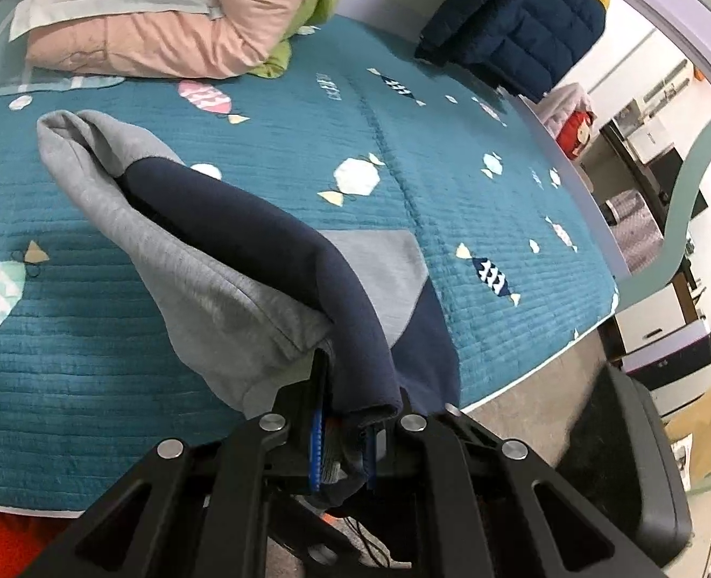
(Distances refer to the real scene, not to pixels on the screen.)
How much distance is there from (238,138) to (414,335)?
346 mm

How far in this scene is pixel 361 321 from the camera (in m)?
0.096

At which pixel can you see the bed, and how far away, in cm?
[449, 187], 59.7 cm

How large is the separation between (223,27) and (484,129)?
0.806 meters

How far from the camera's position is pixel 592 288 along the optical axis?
793 mm

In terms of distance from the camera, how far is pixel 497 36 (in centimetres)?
71.3

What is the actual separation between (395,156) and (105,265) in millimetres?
487

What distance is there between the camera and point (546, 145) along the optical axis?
43.07 inches

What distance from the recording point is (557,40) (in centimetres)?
71.0

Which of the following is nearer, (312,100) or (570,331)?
(312,100)

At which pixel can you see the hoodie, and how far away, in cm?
(245, 273), 11.7 cm

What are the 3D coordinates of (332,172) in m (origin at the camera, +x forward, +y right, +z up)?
(0.464, -0.033, 0.171)

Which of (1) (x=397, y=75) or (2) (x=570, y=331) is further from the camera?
(1) (x=397, y=75)

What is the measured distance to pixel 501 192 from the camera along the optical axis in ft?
2.337

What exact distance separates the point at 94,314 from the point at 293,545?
261 mm

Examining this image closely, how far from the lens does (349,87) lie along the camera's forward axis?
1.983 ft

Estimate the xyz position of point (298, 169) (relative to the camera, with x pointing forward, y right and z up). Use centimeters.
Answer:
(43.2, -7.9, 16.6)

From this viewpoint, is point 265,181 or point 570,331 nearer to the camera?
point 265,181

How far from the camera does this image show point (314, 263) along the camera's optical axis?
0.106 meters
